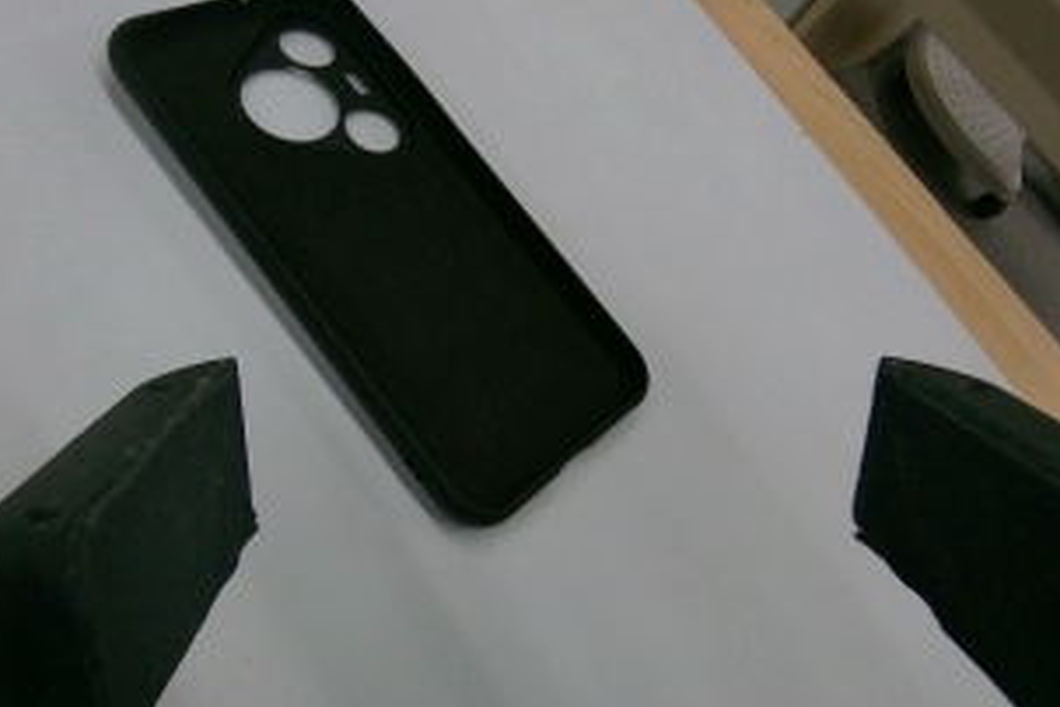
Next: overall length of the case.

17.0 cm

